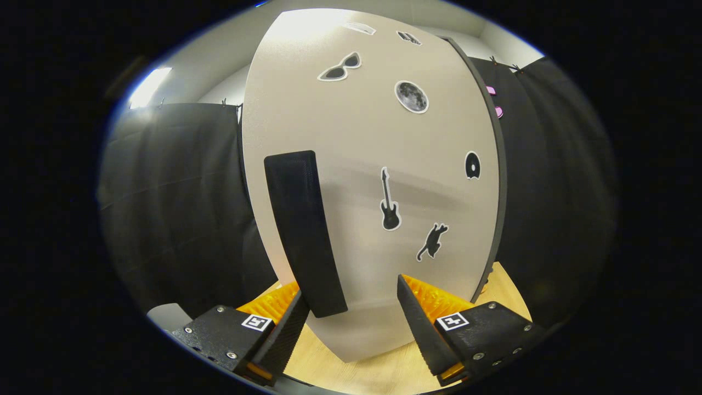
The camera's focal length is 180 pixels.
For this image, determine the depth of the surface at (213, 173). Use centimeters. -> Measured from the camera, the surface at (213, 173) is 72.2 cm away.
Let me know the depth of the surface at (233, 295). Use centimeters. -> The range from the camera to the surface at (233, 295) is 71.9 cm.
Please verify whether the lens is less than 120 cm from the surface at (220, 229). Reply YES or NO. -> YES
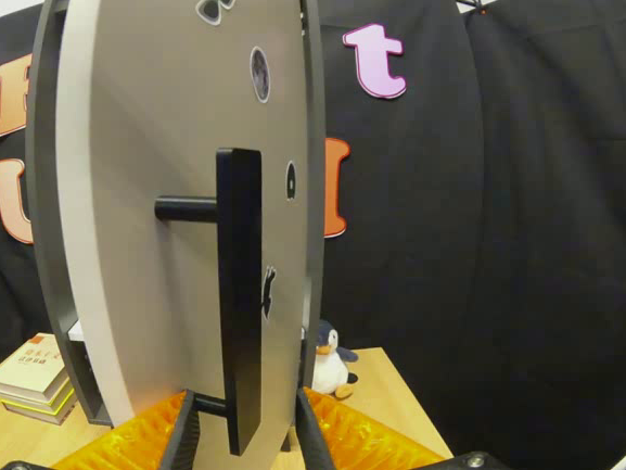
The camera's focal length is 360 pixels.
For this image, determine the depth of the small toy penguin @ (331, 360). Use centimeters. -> Measured from the camera, the small toy penguin @ (331, 360) is 74.0 cm away.
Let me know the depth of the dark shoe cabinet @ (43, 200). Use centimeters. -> The range from the camera to the dark shoe cabinet @ (43, 200) is 33.6 cm.
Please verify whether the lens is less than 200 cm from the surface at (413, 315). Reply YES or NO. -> YES
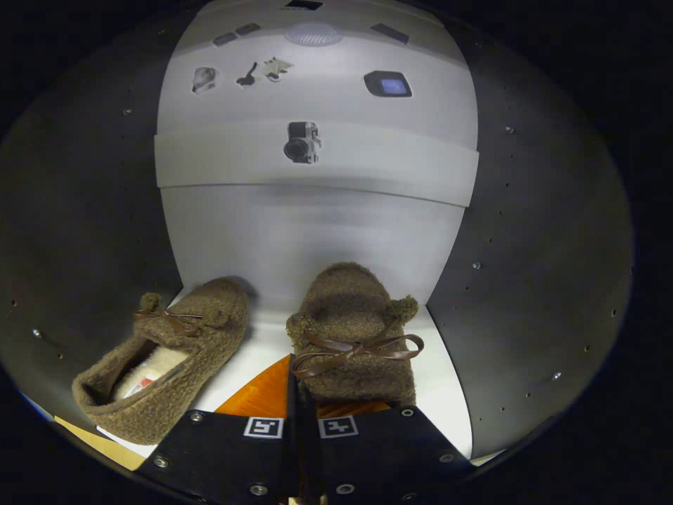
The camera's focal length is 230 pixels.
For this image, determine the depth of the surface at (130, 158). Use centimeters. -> Measured from the camera, the surface at (130, 158) is 13.1 cm away.
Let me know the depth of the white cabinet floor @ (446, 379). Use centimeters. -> The range from the camera to the white cabinet floor @ (446, 379) is 18.0 cm.
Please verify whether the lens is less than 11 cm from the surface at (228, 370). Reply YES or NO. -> NO
